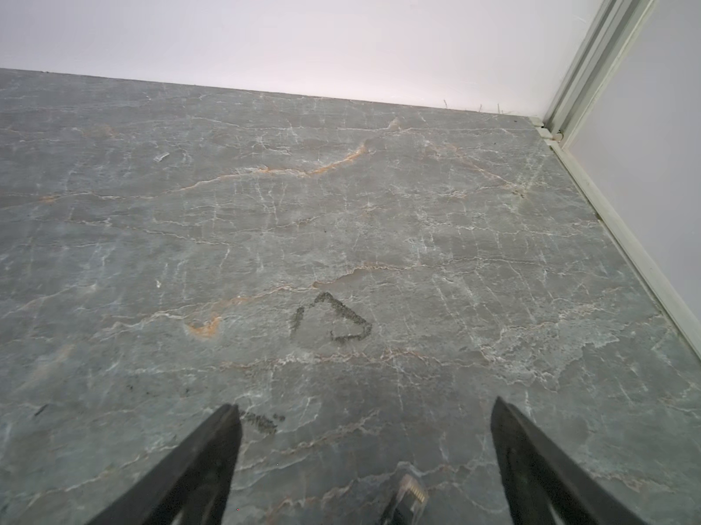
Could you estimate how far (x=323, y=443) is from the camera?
14.9cm

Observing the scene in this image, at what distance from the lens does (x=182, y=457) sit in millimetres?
73

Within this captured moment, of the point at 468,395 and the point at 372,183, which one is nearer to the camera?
the point at 468,395

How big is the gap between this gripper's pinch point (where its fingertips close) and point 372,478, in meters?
0.07

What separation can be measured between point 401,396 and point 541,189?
0.24m

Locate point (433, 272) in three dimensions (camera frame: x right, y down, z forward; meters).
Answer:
(0.061, 0.007, 0.212)

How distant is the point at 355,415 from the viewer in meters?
0.16

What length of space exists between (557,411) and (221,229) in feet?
0.81

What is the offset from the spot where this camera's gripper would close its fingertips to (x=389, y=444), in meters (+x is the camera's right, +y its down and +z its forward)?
(0.016, 0.037, 0.053)

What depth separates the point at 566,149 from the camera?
36.3 cm

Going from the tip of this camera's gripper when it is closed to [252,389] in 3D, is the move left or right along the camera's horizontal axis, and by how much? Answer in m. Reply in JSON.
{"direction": "left", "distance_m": 0.056}

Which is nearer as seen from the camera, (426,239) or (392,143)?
(426,239)

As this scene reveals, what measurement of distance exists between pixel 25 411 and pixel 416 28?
44.6 centimetres

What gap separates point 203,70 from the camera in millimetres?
380

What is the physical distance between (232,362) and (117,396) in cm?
5.5

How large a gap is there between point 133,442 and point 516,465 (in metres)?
0.16

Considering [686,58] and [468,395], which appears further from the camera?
[686,58]

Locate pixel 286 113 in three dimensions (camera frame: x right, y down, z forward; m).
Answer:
(-0.073, -0.163, 0.341)

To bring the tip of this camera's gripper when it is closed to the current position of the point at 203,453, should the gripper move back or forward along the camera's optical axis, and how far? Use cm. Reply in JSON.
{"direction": "back", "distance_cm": 1.8}

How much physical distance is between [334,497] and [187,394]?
0.289 feet

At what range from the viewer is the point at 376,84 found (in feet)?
1.25

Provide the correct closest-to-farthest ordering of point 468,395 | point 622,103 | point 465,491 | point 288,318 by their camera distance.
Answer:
point 465,491 < point 468,395 < point 288,318 < point 622,103

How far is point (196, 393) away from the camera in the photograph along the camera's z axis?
161 mm

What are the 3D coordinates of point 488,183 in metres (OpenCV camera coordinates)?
(0.135, -0.073, 0.279)

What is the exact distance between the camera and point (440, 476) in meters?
0.14

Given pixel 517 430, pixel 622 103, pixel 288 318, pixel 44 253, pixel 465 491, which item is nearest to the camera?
pixel 517 430

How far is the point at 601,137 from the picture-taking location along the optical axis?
0.32m
